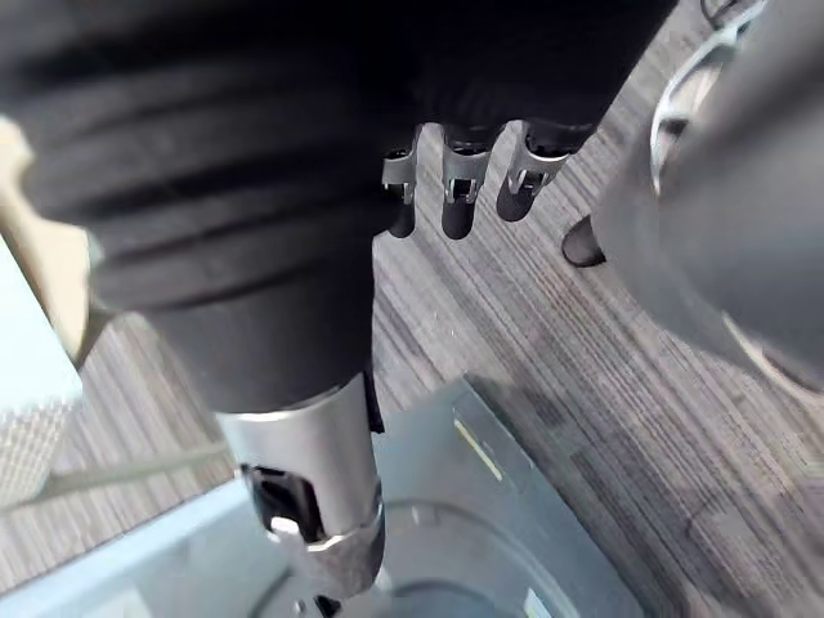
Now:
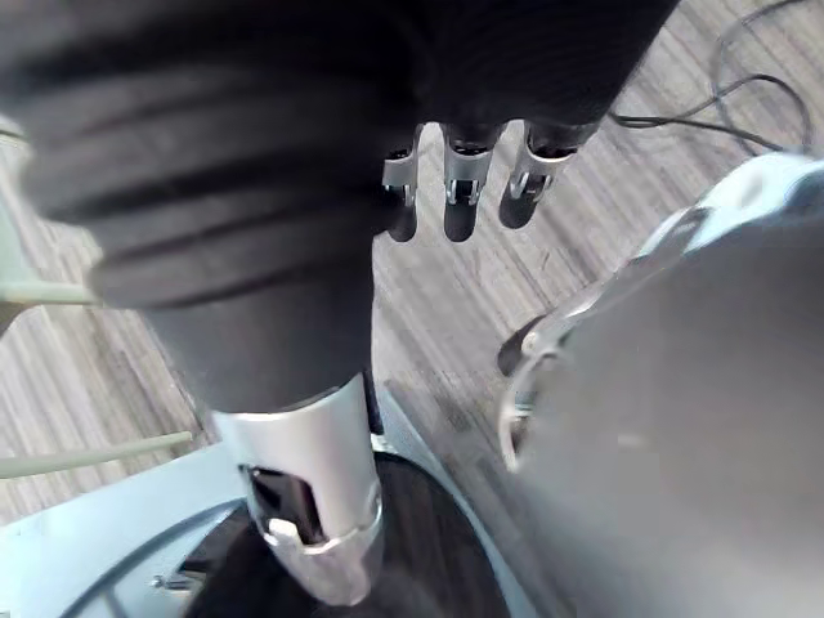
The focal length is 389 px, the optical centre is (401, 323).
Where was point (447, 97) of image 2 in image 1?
on the gripper
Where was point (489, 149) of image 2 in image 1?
on the gripper
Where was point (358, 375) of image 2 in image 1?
on the gripper
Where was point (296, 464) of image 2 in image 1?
on the gripper
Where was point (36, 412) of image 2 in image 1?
[103, 420]
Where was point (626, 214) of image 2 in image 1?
hidden
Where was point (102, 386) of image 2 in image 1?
[167, 392]
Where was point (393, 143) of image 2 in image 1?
on the gripper
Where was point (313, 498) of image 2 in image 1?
on the gripper
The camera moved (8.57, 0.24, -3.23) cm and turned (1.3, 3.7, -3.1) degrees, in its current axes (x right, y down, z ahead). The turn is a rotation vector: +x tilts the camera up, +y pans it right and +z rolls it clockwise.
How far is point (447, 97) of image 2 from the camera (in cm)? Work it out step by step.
Same point in image 1: it moves with the camera, so can't triangulate
Estimated depth ~ 7.0 cm
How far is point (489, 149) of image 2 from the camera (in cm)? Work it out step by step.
Same point in image 1: it moves with the camera, so can't triangulate
Estimated depth ~ 15.0 cm
